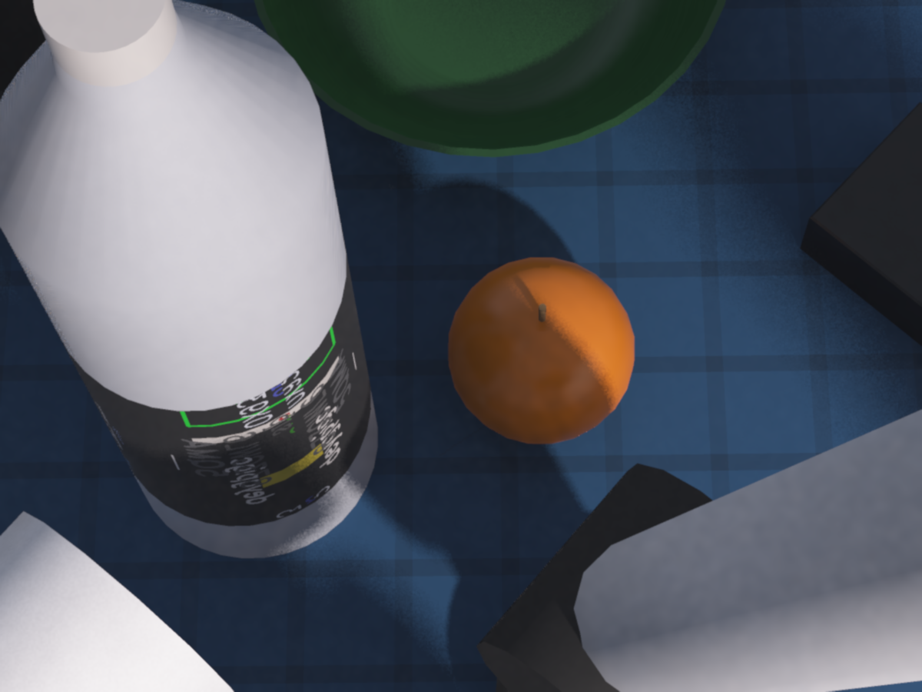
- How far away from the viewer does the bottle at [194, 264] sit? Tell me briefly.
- Estimated at 20.9 inches.
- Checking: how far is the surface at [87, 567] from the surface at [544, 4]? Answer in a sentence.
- They're about 15.5 inches apart.
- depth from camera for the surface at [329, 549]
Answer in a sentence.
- The surface at [329, 549] sits about 29.7 inches away.
